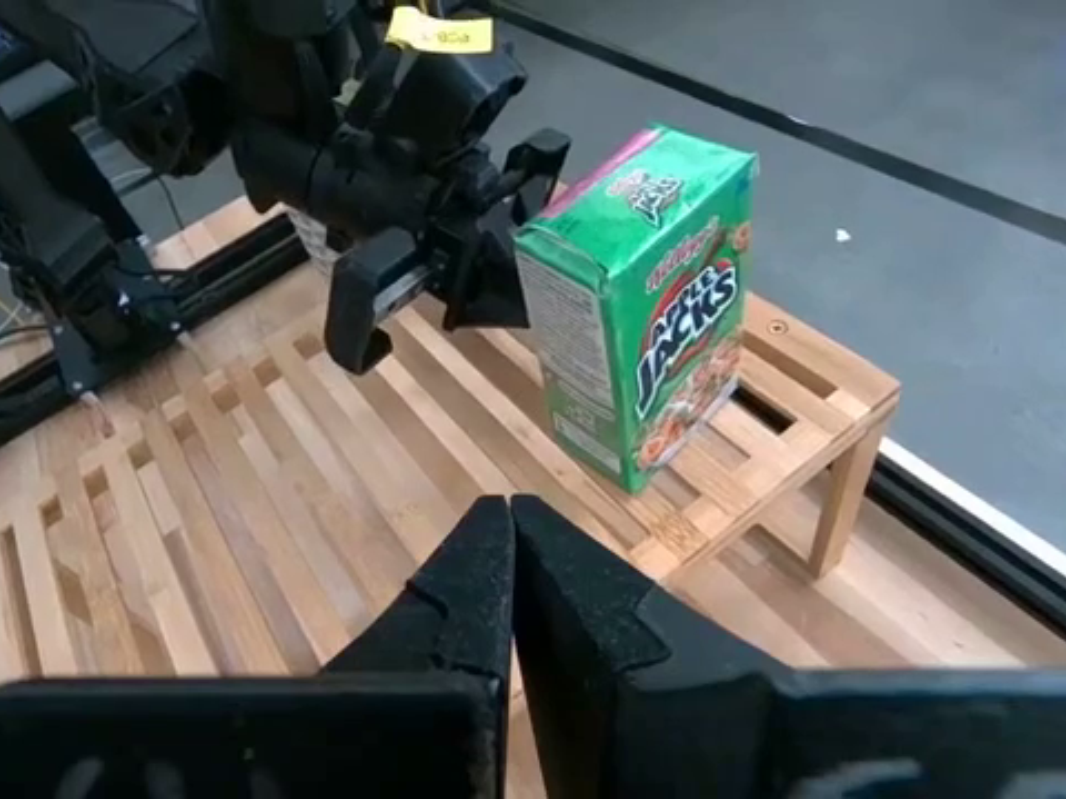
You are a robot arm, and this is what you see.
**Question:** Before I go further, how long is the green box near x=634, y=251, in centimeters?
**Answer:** 13.3 cm

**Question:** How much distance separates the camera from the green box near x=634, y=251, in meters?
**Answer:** 0.217 m

